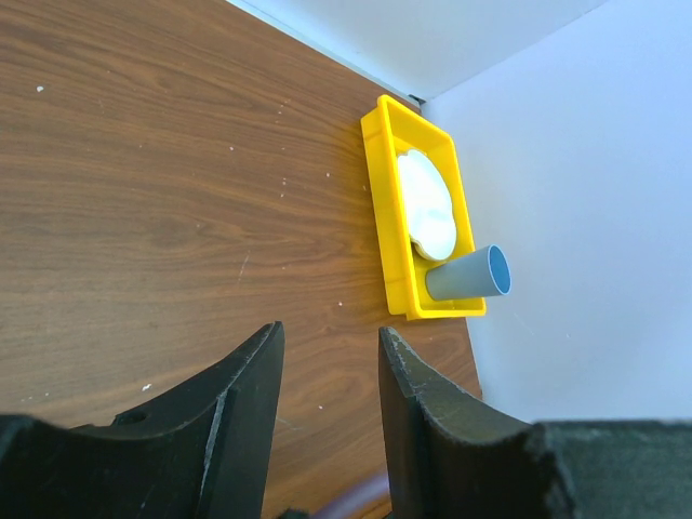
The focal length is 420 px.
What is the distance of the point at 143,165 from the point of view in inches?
16.24

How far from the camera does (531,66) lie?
0.84m

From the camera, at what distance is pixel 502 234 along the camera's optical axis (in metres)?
0.88

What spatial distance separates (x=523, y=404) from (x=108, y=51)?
0.88 meters

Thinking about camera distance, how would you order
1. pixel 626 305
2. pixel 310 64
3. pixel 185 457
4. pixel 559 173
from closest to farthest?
pixel 185 457 < pixel 310 64 < pixel 626 305 < pixel 559 173

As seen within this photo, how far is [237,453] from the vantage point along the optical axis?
85 millimetres

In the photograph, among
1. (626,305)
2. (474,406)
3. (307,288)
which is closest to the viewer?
(474,406)

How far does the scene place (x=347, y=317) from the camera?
1.927ft

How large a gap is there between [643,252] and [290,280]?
61.0cm

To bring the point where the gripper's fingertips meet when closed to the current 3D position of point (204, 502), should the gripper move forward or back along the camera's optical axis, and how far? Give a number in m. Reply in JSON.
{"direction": "back", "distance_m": 0.082}

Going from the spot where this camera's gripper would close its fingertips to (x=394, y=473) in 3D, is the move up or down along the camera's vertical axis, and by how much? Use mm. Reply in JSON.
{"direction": "down", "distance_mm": 25}

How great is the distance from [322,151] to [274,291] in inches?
9.66

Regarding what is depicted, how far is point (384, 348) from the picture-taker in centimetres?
11.8

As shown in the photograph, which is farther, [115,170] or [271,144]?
[271,144]

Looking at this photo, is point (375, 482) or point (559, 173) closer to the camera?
point (375, 482)

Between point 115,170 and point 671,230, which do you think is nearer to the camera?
point 115,170

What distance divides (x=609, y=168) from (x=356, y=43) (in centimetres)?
50.7

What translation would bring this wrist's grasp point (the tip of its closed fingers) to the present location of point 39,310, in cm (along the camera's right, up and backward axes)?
(-23.3, -1.2, -17.2)

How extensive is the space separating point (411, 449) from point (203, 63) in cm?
54.0

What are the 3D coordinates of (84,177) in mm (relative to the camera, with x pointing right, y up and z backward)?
(-237, 75, -368)

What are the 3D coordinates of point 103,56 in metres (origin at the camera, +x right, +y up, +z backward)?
(-0.244, 0.202, -0.407)

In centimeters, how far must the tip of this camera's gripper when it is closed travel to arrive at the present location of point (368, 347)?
46.8

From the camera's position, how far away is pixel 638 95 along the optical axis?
0.72 meters

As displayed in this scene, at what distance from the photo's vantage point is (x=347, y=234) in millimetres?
631

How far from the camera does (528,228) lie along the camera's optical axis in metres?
0.84

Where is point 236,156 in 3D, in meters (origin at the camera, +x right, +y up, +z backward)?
(-0.140, 0.128, -0.505)

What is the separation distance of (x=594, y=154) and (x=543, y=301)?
11.38 inches
